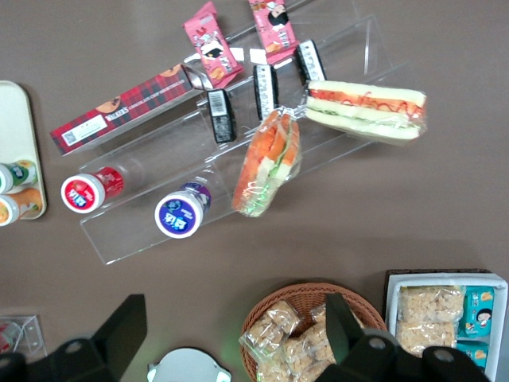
I'm wondering whether the triangular wedge sandwich is less wide than 0.1 m.
Options: Yes | No
Answer:
Yes
Which is at less depth: the cream tray or the triangular wedge sandwich?
Options: the triangular wedge sandwich | the cream tray
Answer:
the triangular wedge sandwich
how long is the thing, the triangular wedge sandwich
Options: 0.053 m | 0.248 m | 0.089 m | 0.148 m
Answer:
0.148 m
distance from the cream tray at (16, 143) to the triangular wedge sandwich at (266, 163)?
Options: 0.381 m | 0.551 m | 0.798 m
Answer:
0.551 m
Please tell me the depth of the wicker snack basket as seen from the camera.
Options: 2.572 m | 0.619 m | 5.245 m | 1.261 m
Answer:
0.619 m
